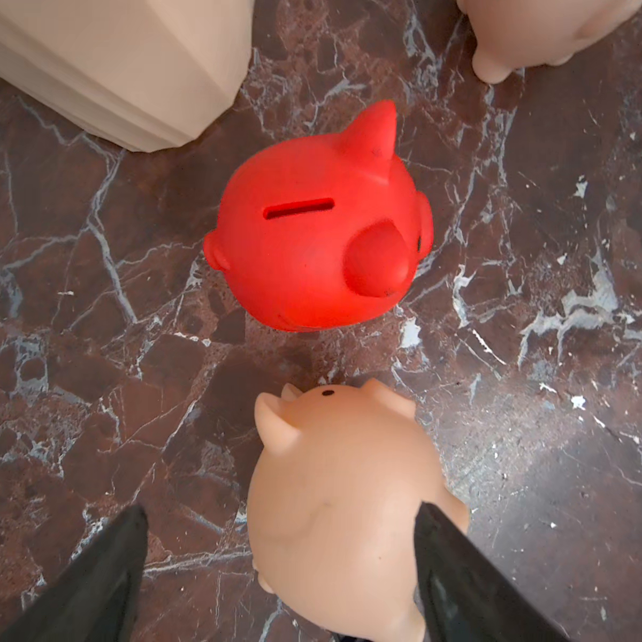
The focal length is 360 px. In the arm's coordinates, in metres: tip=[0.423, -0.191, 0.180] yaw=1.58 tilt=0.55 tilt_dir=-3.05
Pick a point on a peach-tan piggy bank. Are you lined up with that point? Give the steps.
Peach-tan piggy bank: pixel (346, 473)
Spot straight below the gripper: (287, 441)
Offset right in the image ≈ 0.027 m
Offset up in the image ≈ -0.010 m
Image right, in the arm's axes = (cos(yaw), sin(yaw)) = (cos(1.58), sin(1.58)) = (-0.009, 1.000)
Image up, in the arm's axes = (-sin(yaw), cos(yaw)) = (-1.000, -0.009)
Move = offset right × image right + offset up × image up = 0.027 × (-0.009, 1.000) + (-0.010) × (-1.000, -0.009) = (0.010, 0.027) m
New position = tip + move = (0.423, -0.191) + (0.010, 0.027) = (0.433, -0.164) m
Distance to move = √(0.010² + 0.027²) = 0.029 m
Lined up (within 0.02 m)? 0.029 ≥ 0.02, so no
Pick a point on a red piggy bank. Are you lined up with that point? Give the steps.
Red piggy bank: pixel (318, 244)
Spot straight below the gripper: (287, 441)
Offset right in the image ≈ 0.015 m
Offset up in the image ≈ 0.088 m
Image right, in the arm's axes = (cos(yaw), sin(yaw)) = (cos(1.58), sin(1.58)) = (-0.009, 1.000)
Image up, in the arm's axes = (-sin(yaw), cos(yaw)) = (-1.000, -0.009)
Move = offset right × image right + offset up × image up = 0.015 × (-0.009, 1.000) + 0.088 × (-1.000, -0.009) = (-0.088, 0.014) m
New position = tip + move = (0.423, -0.191) + (-0.088, 0.014) = (0.335, -0.177) m
Distance to move = √((-0.088)² + 0.014²) = 0.089 m
Lined up (within 0.02 m)? 0.089 ≥ 0.02, so no
